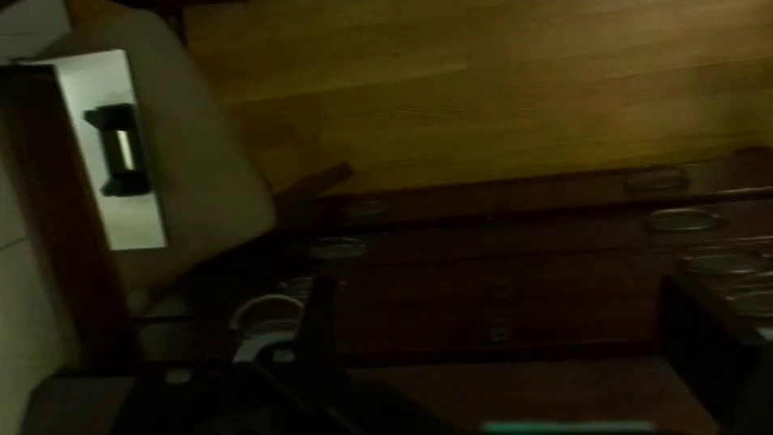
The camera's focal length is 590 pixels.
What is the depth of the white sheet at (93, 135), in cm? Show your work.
Real size ≈ 30.0 cm
Endpoints: (76, 55), (119, 249)
Apparent size = sqrt((119 - 76)^2 + (249 - 55)^2) = 199 px
Depth = focal length * real size / apparent size = 590 * 30.0 / 199 = 88.9 cm
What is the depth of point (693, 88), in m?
1.193
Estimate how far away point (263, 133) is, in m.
1.381
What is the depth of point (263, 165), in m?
1.413
